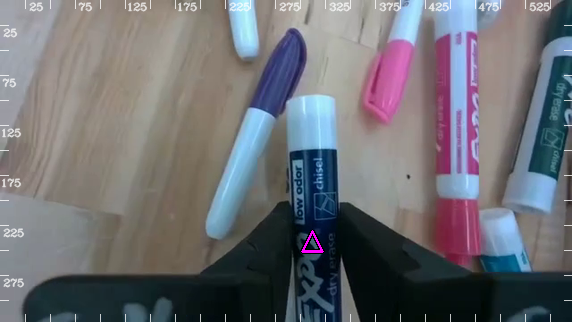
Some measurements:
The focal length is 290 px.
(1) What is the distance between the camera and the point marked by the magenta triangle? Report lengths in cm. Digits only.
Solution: 9.2
